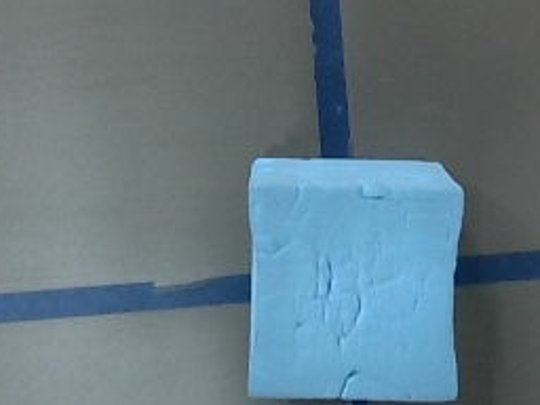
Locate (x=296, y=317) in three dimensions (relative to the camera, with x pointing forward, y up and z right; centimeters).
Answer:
(26.9, -3.1, 0.7)

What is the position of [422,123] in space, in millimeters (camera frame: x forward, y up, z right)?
(319, 26, 50)

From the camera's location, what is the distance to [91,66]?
31.9cm

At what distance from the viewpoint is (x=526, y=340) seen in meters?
0.331

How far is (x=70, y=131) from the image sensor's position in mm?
323

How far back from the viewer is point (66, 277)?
33.2 cm

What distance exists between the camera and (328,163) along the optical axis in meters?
0.312

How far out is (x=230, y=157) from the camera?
323 millimetres

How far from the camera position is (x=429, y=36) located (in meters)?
0.314

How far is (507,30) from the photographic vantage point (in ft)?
1.026

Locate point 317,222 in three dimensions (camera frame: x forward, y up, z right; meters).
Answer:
(0.266, -0.005, 0.013)

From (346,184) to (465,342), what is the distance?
0.310 feet

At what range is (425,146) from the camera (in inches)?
12.60

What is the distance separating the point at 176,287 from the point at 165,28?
8.6 cm

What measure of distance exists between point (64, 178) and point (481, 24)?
14.6 cm

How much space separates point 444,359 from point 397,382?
1.4 cm

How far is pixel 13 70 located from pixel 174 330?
0.101m
